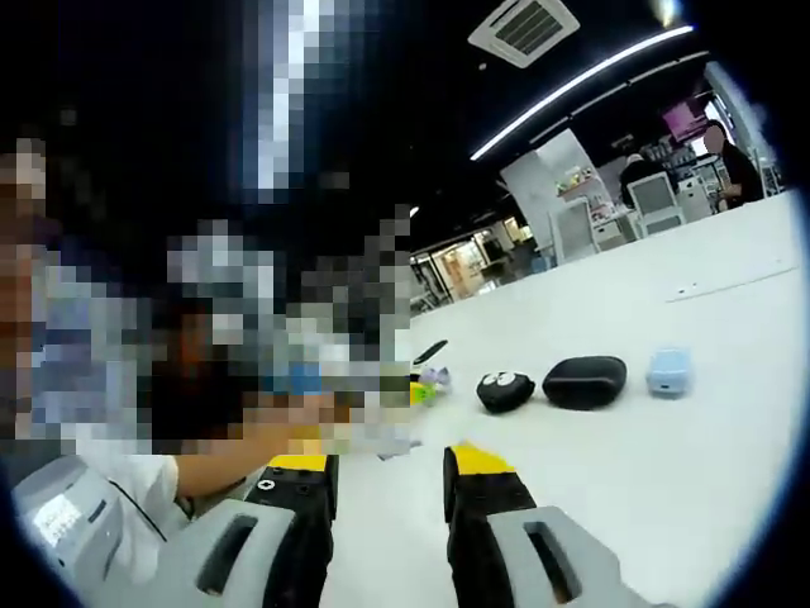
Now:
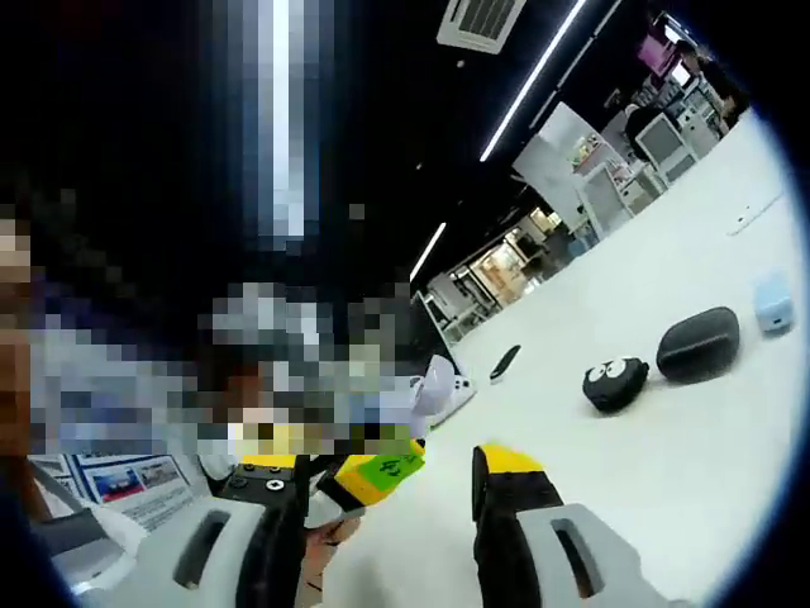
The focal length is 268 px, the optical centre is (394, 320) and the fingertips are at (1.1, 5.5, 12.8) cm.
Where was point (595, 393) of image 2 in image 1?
[485, 394]
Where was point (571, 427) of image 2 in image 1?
[460, 417]
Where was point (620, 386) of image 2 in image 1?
[506, 394]
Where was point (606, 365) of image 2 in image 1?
[500, 374]
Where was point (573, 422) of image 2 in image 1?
[463, 413]
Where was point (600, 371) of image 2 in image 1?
[493, 378]
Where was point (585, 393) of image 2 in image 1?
[477, 392]
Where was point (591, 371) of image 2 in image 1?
[487, 376]
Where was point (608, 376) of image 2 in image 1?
[497, 383]
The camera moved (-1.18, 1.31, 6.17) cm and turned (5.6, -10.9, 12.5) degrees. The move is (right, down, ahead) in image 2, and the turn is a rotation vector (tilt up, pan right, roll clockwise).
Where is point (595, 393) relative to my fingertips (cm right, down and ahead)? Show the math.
Match in image 1: (485, 394)
Lens distortion: too large to triangulate
Estimated depth ≈ 18.6 cm
Right of the camera ≈ 18.2 cm
Down from the camera ≈ 6.6 cm
From the fingertips = (right, down, depth) − fingertips = (18.2, 6.6, 18.6) − (1.1, 5.5, 12.8) = (17.1, 1.1, 5.8) cm
Between the fingers? no
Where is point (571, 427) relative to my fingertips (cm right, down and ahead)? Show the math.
Match in image 1: (460, 417)
Lens distortion: too large to triangulate
Estimated depth ≈ 20.7 cm
Right of the camera ≈ 17.5 cm
Down from the camera ≈ 10.6 cm
From the fingertips = (right, down, depth) − fingertips = (17.5, 10.6, 20.7) − (1.1, 5.5, 12.8) = (16.4, 5.1, 7.9) cm
Between the fingers? no
